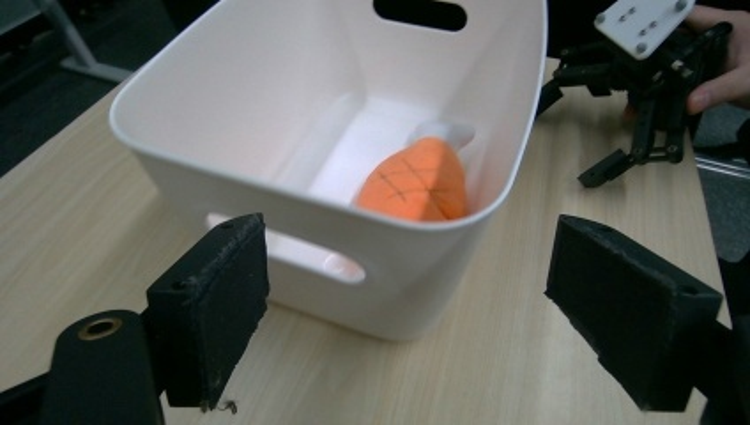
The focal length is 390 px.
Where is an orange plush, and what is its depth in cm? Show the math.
Location: (414, 185)
Opposite edges: (368, 178), (464, 178)
Apparent size = 464 − 368 = 96 px
Physical size ≈ 7.1 cm
Distance from the camera = focal length × physical size ÷ apparent size = 390 × 7.1 ÷ 96 = 28.8 cm
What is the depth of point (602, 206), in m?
0.332
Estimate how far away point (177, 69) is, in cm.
23.4
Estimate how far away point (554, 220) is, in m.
0.324
